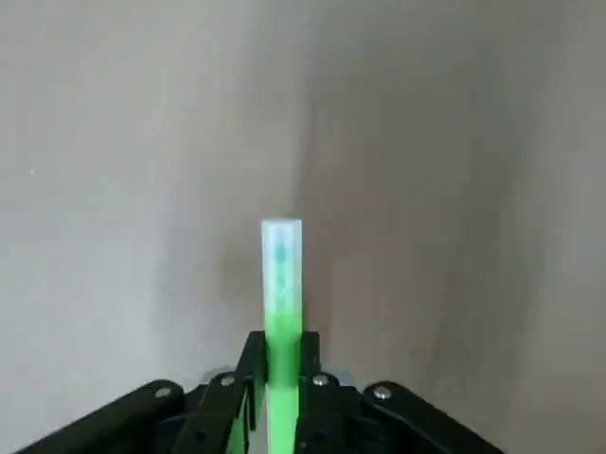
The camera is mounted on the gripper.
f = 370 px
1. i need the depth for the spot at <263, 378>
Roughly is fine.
140 mm
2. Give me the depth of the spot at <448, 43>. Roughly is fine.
199 mm
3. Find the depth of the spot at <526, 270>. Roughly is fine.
213 mm
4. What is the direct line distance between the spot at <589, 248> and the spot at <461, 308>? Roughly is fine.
83 mm
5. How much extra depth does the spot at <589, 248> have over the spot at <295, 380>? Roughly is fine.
70 mm
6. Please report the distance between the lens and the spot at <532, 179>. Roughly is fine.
208 mm
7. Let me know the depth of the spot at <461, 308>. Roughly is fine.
214 mm
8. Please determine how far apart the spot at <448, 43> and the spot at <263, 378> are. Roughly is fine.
194 mm
